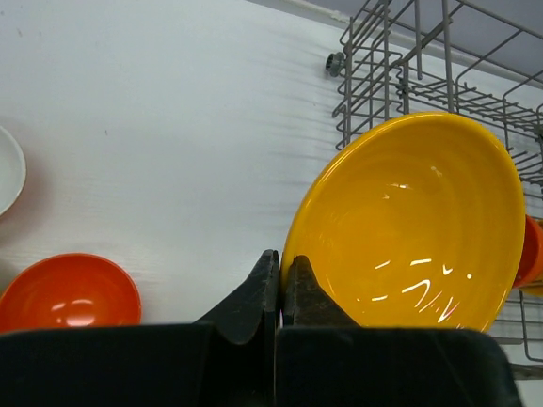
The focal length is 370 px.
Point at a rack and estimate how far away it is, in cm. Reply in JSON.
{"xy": [542, 116], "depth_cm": 69.0}
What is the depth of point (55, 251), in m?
0.372
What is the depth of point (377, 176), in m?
0.175
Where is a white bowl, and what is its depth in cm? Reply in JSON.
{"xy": [13, 169], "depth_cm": 34.8}
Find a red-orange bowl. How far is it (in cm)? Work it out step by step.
Position in the image: (536, 247)
Edge pixels: (529, 282), (539, 225)
Size in the image = sqrt((539 - 529)**2 + (282 - 225)**2) = 58 px
Real size ~ 7.1 cm
Distance = focal length * real size / size in the image = 370 * 7.1 / 58 = 45.3 cm
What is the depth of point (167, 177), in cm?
43.2
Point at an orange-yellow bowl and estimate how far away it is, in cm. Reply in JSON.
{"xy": [408, 227], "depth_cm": 19.0}
